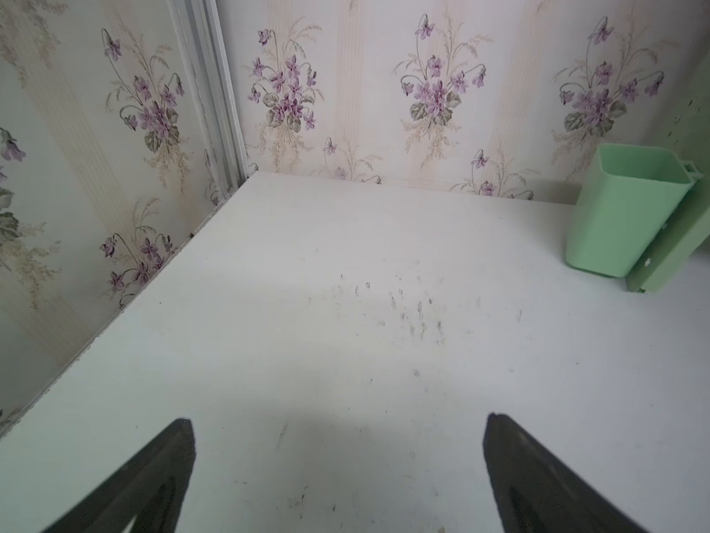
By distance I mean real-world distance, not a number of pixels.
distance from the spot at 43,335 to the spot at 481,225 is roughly 48 centimetres
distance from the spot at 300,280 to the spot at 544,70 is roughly 41 centimetres
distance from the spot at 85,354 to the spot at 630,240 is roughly 50 centimetres
